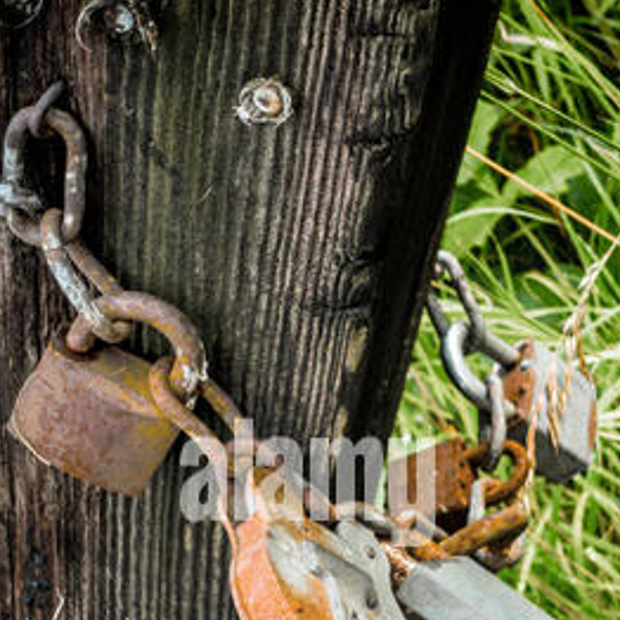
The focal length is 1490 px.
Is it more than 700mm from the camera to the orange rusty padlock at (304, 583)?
No.
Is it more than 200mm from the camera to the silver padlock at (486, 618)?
Yes.
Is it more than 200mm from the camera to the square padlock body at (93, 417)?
Yes.
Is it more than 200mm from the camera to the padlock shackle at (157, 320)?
Yes.
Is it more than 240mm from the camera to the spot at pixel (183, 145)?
Yes.
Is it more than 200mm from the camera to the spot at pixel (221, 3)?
Yes.
